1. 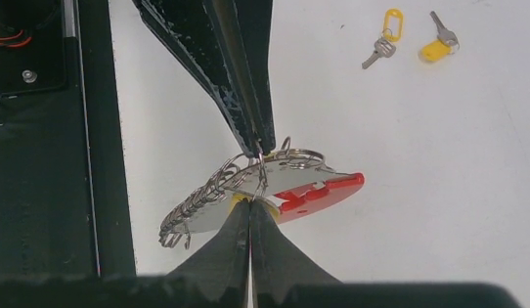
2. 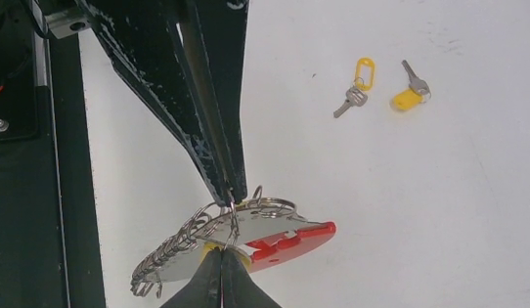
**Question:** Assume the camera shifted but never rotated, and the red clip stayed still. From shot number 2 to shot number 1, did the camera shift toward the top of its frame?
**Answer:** no

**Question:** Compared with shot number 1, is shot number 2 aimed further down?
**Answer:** no

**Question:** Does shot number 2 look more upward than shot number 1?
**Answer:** yes

